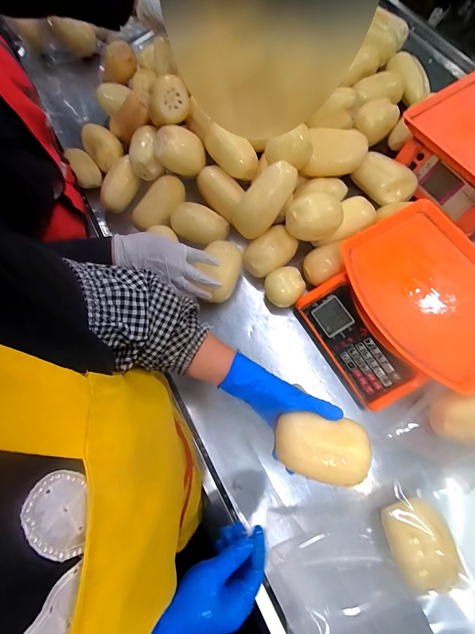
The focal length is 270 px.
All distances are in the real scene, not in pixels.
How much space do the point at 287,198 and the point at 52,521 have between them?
0.54m

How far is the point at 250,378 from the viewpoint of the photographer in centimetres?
38.4

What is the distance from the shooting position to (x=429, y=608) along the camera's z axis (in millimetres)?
397

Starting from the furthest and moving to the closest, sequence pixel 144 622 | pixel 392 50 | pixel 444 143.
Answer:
pixel 392 50
pixel 444 143
pixel 144 622

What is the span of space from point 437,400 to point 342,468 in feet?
0.74

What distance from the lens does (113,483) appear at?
0.19 meters

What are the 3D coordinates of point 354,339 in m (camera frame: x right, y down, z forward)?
(0.203, 0.039, 0.474)

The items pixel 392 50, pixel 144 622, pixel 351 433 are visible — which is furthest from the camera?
pixel 392 50

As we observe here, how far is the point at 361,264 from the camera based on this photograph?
461 mm

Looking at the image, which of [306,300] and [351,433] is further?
[306,300]

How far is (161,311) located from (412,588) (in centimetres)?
50.1

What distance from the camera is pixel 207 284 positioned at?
47.5 centimetres

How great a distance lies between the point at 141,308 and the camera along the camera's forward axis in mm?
302

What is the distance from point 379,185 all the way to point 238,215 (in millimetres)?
315

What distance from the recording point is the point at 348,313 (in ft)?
1.59

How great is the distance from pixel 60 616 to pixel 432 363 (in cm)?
48.6

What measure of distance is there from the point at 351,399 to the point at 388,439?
0.08m

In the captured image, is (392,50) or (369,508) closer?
(369,508)

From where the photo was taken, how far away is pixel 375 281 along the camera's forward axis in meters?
0.46

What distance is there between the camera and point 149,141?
581 mm

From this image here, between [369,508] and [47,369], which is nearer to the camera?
[47,369]

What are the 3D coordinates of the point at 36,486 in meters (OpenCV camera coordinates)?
(-0.114, 0.096, 0.155)

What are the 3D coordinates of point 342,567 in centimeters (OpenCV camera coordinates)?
(15.8, 37.4, 40.8)
